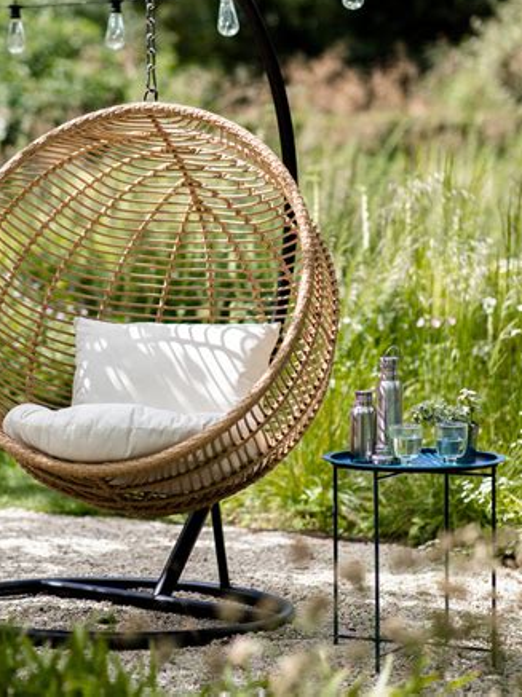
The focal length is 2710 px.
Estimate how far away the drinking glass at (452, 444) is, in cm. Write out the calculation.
Endpoints: (452, 421), (452, 462)
True span ≈ 9.2 cm
Span in the image = 462 - 421 = 41 px
Distance = focal length * true span / span in the image = 2710 * 9.2 / 41 = 608.1 cm
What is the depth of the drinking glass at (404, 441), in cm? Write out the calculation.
Endpoints: (404, 423), (404, 463)
True span ≈ 9.1 cm
Span in the image = 463 - 423 = 40 px
Distance = focal length * true span / span in the image = 2710 * 9.1 / 40 = 616.5 cm
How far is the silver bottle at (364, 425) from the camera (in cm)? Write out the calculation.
Endpoints: (362, 389), (362, 460)
True span ≈ 16.1 cm
Span in the image = 460 - 389 = 71 px
Distance = focal length * true span / span in the image = 2710 * 16.1 / 71 = 614.5 cm
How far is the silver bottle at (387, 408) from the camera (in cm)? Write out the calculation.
Endpoints: (391, 354), (386, 462)
True span ≈ 24.8 cm
Span in the image = sqrt((391 - 386)^2 + (462 - 354)^2) = 108 px
Distance = focal length * true span / span in the image = 2710 * 24.8 / 108 = 622.3 cm
